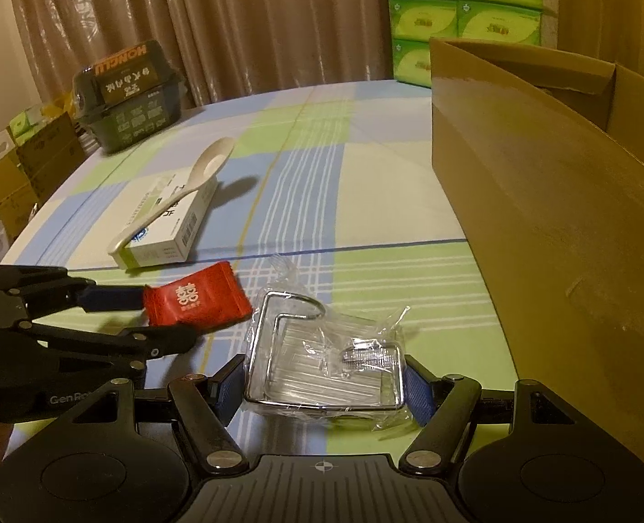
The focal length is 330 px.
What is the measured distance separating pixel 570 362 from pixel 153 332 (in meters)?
0.20

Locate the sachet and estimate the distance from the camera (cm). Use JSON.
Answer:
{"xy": [196, 300], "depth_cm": 20.0}

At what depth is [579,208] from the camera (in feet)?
0.29

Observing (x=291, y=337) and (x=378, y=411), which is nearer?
(x=378, y=411)

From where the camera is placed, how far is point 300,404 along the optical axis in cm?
12.1

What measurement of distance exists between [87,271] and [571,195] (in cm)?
36.4

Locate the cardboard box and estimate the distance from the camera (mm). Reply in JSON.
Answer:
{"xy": [551, 201], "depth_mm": 105}

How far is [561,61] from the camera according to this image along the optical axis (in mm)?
207

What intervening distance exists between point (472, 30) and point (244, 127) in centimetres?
36.5

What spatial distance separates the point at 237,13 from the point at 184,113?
0.86 m

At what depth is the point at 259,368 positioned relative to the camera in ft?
0.42

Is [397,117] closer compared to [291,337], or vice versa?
[291,337]

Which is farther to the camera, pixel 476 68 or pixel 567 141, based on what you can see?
pixel 476 68

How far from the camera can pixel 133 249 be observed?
9.72 inches

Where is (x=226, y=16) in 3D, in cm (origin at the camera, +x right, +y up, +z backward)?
(-38.6, 100.3, -108.3)

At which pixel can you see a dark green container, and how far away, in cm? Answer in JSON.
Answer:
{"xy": [128, 97], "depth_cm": 45.2}

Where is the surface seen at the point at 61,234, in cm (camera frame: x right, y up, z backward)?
(-33.3, 4.0, -34.3)

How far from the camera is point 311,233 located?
0.26m

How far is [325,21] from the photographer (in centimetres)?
111.0

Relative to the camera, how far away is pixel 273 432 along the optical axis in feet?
0.50
